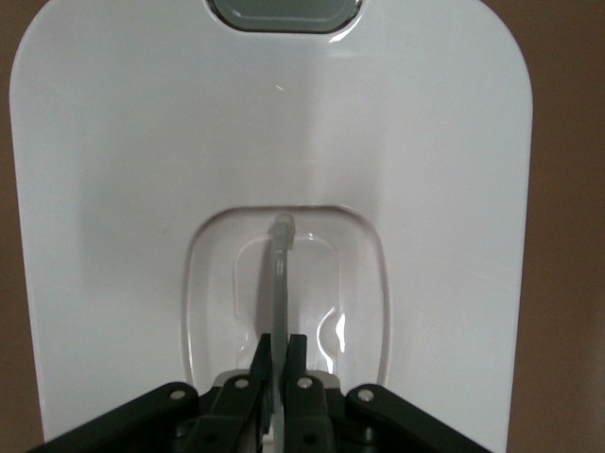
What is the distance between the camera and the grey side clip located at (283,14)? Report lengths in centimetres. Answer: The camera is 14.2 cm from the grey side clip located at (283,14).
Estimate the true distance between the spot at (298,142) and the grey side clip located at (283,14). Report lengths in centimetres. Answer: Looks like 4.9 cm.
Along the viewing direction, how far away is the spot at (456,382)? Report lengths in centimetres. Answer: Looks like 17.1 cm.
Report the depth value at the spot at (384,331). Report lengths in centimetres. Answer: Depth: 16.4 cm.
distance camera the spot at (509,263)
Report lengths in centimetres. Answer: Roughly 16.6 cm.
Estimate, in the real 3D scene, the distance from the spot at (509,263) to the spot at (243,262). Report lengths in centimetres. Answer: About 12.0 cm.
Tell me how far into the scene the spot at (129,153) sits, measured from the camera. Report lengths in centimetres. Answer: It's roughly 14.7 cm from the lens.
Can you tell how far the spot at (34,295) is from the camera? Report lengths in centimetres. Answer: About 15.1 cm from the camera.
